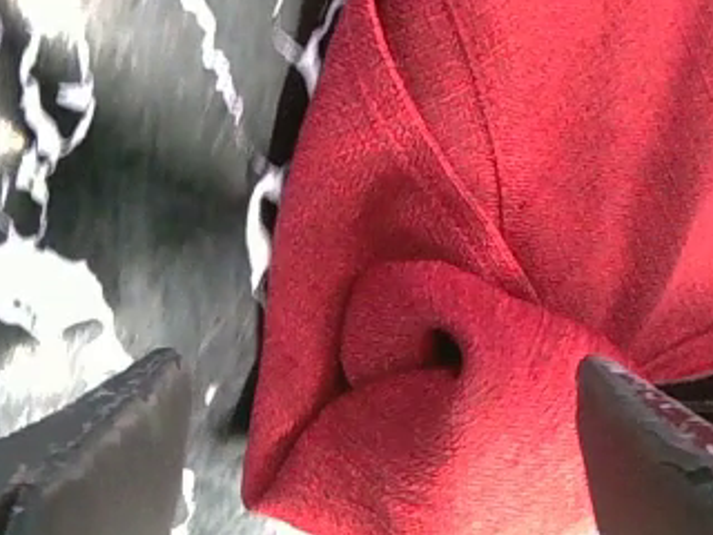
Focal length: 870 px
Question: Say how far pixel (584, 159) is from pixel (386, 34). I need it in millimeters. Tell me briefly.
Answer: Pixel (386, 34) lies at a distance from pixel (584, 159) of about 67 millimeters.

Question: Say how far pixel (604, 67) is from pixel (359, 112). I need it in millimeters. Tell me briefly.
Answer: Pixel (359, 112) lies at a distance from pixel (604, 67) of about 75 millimeters.

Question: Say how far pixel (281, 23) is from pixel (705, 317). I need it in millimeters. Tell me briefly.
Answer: Pixel (705, 317) lies at a distance from pixel (281, 23) of about 162 millimeters.

